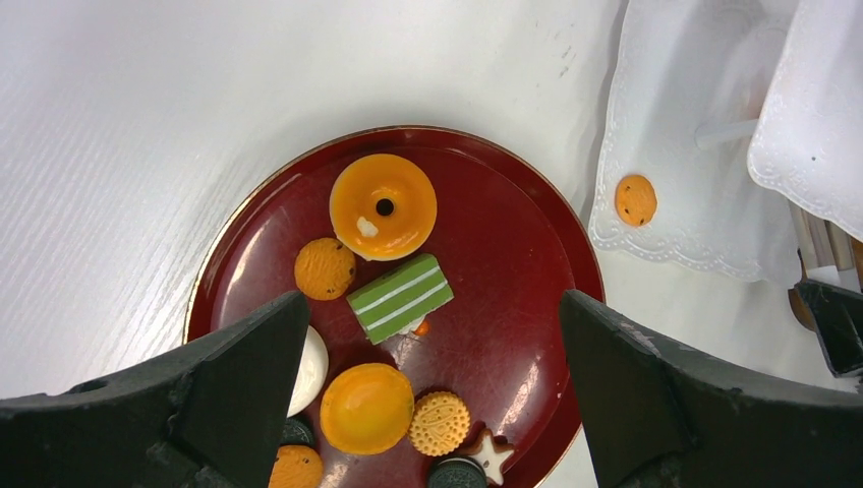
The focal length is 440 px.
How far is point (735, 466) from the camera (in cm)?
6.4
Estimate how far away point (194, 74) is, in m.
0.28
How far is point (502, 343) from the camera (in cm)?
34.9
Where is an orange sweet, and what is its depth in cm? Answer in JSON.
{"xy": [382, 197], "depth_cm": 28.5}
